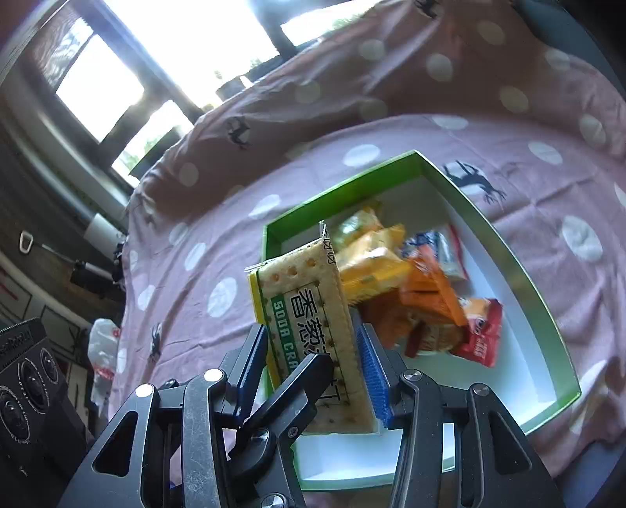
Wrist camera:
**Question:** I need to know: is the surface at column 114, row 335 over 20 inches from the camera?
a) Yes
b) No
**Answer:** a

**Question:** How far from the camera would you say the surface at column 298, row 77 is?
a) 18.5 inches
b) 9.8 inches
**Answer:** a

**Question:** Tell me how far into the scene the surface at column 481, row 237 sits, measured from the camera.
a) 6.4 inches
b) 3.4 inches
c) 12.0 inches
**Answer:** a

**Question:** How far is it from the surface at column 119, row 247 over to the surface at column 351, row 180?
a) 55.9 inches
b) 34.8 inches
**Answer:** b

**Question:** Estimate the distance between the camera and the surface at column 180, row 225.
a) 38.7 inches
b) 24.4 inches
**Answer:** b

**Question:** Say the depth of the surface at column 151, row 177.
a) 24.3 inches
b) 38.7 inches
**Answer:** a

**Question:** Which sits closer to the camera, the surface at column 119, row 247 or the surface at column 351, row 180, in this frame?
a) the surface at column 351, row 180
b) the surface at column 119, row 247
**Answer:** a

